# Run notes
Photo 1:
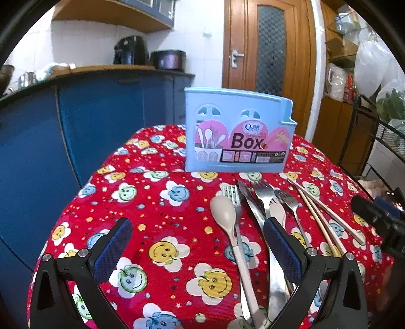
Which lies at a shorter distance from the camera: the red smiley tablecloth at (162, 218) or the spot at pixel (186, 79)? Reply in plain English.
The red smiley tablecloth at (162, 218), it seems.
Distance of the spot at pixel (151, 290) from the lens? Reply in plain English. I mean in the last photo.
Approximately 10 centimeters.
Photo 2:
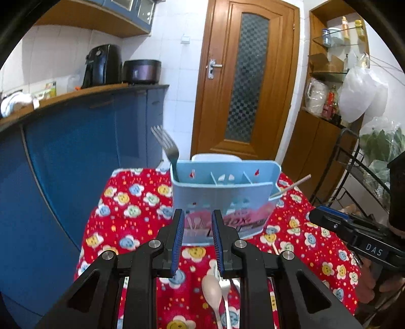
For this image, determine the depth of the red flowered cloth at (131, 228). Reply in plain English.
Looks like 27 centimeters.
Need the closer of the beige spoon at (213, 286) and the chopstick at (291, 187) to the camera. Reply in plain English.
Going with the beige spoon.
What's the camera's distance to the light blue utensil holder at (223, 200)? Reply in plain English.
Depth: 21 centimeters.
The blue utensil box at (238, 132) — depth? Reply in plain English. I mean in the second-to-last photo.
22 centimeters from the camera.
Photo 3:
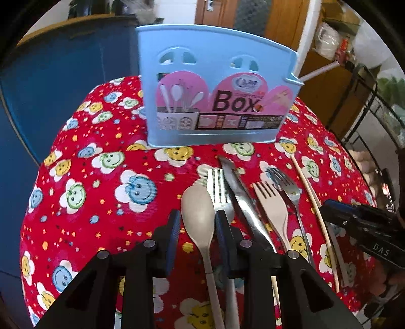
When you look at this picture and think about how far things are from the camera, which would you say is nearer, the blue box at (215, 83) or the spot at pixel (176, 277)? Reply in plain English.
It looks like the spot at pixel (176, 277) is nearer.
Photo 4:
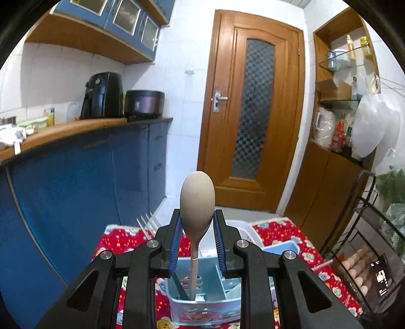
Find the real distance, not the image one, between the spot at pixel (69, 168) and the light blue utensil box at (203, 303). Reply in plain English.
Close to 51 centimeters.
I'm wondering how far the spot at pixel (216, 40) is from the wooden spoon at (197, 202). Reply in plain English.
144 centimeters
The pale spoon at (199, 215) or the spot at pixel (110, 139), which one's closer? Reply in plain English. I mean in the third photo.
Closer: the pale spoon at (199, 215)
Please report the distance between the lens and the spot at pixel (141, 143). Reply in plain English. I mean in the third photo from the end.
Around 103 centimeters.
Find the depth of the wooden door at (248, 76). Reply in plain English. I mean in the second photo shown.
Estimated at 111 centimeters.
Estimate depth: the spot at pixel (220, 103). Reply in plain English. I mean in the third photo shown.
Roughly 15 centimeters from the viewpoint.
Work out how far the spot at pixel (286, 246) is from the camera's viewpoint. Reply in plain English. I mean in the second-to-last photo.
Depth: 11 centimeters.
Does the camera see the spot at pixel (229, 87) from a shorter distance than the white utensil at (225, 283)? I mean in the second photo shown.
No
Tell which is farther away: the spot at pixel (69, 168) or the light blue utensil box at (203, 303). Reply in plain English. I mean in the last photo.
It would be the spot at pixel (69, 168).
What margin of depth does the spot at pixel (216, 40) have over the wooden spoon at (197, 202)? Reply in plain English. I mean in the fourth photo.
86 centimeters more distance.
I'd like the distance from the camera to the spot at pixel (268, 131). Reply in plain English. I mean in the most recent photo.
The spot at pixel (268, 131) sits about 121 centimeters away.
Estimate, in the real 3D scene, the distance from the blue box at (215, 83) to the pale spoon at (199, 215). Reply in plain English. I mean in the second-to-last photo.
I'd say 12 centimeters.
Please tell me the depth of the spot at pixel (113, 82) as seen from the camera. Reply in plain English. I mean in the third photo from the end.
Estimated at 72 centimeters.
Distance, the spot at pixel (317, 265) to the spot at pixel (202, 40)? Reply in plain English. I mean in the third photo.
Best guess: 23 centimeters.
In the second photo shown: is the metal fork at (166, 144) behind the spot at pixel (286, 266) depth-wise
Yes
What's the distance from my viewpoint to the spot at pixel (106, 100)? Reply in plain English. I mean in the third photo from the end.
About 53 centimeters.
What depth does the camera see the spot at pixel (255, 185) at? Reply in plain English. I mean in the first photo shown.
Somewhere near 20 centimeters.
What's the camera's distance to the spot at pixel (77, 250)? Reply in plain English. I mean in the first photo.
The camera is 12 centimeters from the spot at pixel (77, 250).
